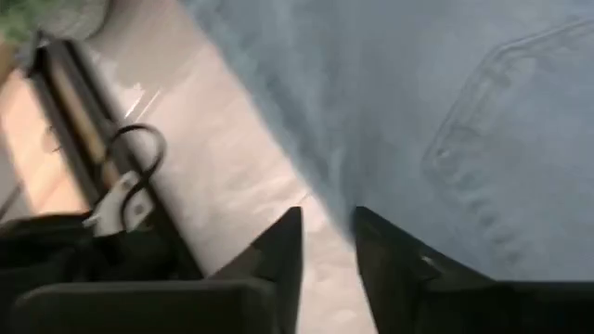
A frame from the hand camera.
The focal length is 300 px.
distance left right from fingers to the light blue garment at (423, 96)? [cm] right 7.2
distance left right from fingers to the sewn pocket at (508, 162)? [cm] right 11.3
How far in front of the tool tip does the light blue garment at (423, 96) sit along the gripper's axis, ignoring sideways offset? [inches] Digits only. 4.3
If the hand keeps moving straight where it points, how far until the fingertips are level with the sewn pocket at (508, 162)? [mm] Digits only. 71
